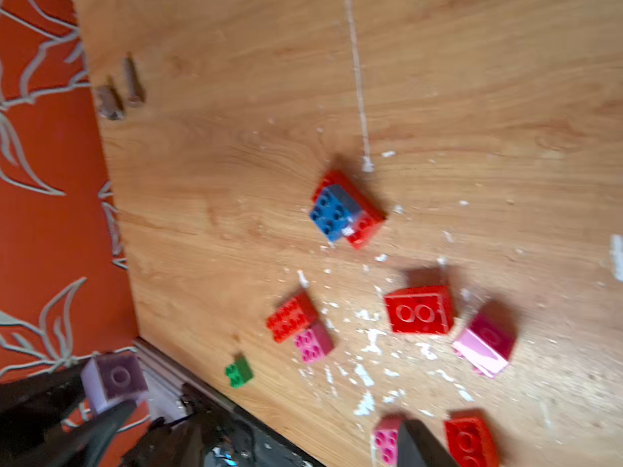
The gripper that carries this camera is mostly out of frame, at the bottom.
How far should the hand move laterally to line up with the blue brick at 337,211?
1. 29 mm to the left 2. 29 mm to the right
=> 2
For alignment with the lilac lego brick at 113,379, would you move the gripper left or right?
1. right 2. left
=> 2
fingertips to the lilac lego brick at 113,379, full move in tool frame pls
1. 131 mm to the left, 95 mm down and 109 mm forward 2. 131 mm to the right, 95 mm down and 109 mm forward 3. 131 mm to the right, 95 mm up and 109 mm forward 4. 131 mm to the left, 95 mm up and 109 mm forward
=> 1
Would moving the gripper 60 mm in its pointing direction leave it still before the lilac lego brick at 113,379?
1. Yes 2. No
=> 1
